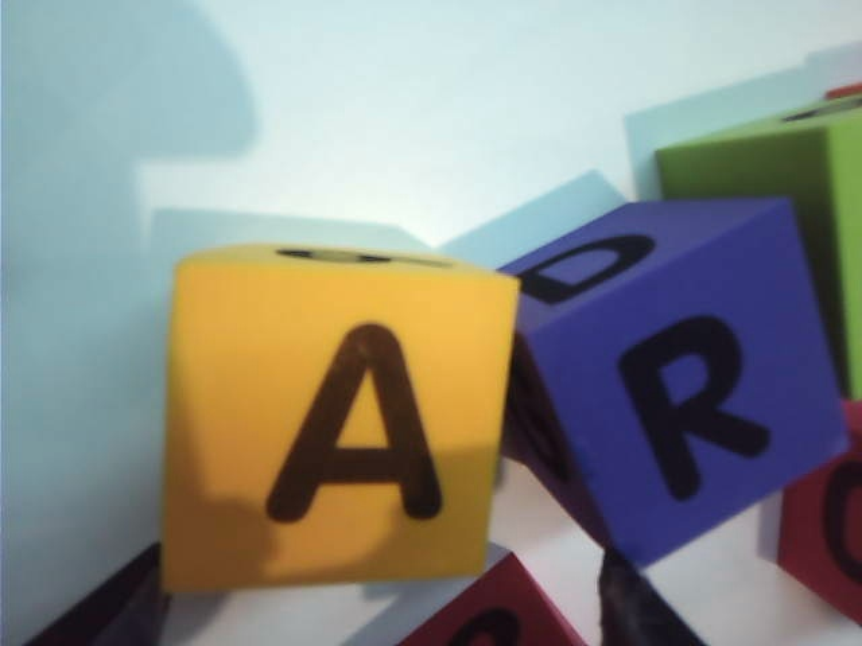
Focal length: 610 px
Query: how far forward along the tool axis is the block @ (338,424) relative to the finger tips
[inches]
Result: 0.3
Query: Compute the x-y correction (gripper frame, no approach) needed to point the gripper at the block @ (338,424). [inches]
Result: 0.2 left, 0.9 up
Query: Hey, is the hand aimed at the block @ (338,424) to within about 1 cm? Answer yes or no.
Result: no
